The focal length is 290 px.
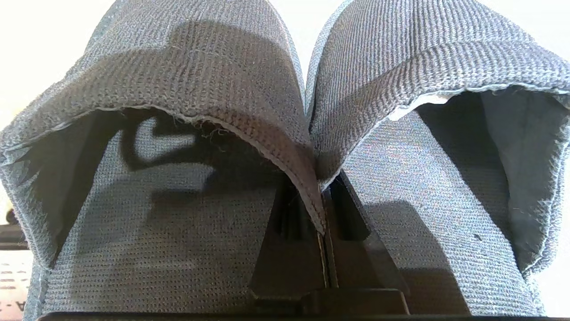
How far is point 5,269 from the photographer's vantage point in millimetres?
316

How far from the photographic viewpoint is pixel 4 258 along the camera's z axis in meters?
0.314
